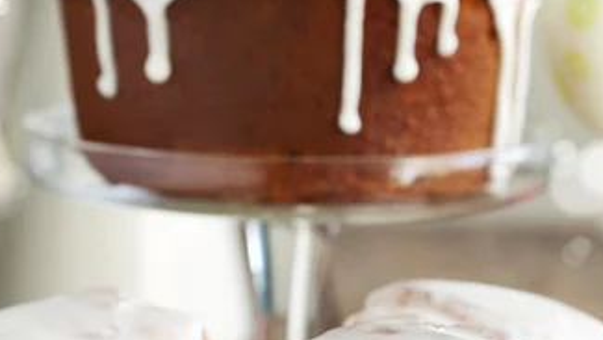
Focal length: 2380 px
Query: depth of the glass cake stand
I need it in m. Return JSON.
Result: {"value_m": 0.709}
